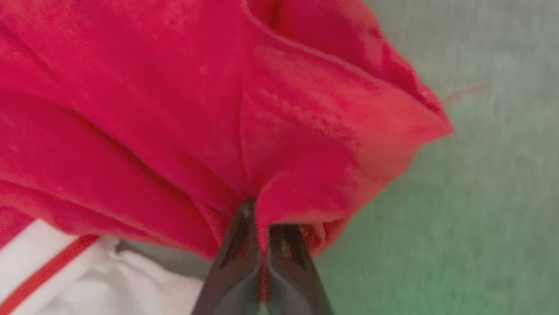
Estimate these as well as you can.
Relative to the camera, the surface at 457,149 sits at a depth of 0.093 metres.
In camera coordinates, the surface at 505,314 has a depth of 0.096 metres.
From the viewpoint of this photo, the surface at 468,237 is 0.094 metres away.
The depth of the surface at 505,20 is 0.091 metres.
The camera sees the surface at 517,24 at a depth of 0.091 metres.
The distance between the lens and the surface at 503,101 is 0.092 metres.
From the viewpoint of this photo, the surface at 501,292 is 0.095 metres away.
